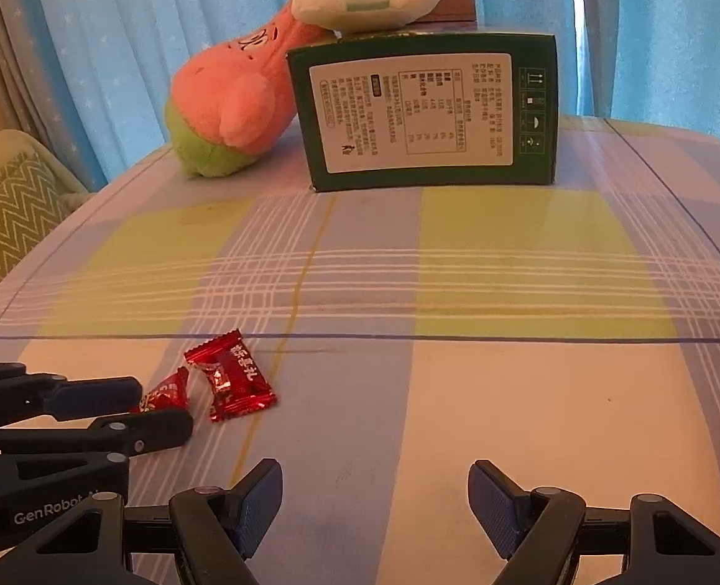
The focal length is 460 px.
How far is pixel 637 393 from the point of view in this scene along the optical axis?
0.19 metres

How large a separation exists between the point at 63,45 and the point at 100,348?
113.6 centimetres

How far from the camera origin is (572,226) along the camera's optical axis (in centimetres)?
30.5

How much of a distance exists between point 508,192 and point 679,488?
0.852ft

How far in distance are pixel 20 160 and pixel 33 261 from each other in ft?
2.70

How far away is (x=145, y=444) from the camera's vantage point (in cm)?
17.6

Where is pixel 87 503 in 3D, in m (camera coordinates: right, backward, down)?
(-0.055, -0.075, 0.040)

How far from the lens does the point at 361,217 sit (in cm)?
34.7

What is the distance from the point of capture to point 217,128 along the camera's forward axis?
1.359ft

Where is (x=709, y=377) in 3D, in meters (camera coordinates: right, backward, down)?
(0.179, -0.187, 0.037)

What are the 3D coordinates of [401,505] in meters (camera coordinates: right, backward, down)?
(0.016, -0.168, 0.083)

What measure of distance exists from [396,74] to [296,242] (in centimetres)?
14.8

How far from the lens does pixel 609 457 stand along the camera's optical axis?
0.17 metres

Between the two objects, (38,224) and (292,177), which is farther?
(38,224)

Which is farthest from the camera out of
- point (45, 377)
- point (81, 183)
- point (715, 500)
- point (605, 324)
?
point (81, 183)

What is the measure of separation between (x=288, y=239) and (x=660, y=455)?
275 millimetres

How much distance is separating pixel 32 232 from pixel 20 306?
2.417ft

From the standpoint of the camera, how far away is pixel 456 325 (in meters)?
0.24

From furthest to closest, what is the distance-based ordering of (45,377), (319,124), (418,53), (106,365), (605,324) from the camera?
(319,124), (418,53), (106,365), (605,324), (45,377)

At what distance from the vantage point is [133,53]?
0.88m

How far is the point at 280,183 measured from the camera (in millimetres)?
429

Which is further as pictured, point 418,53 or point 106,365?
point 418,53
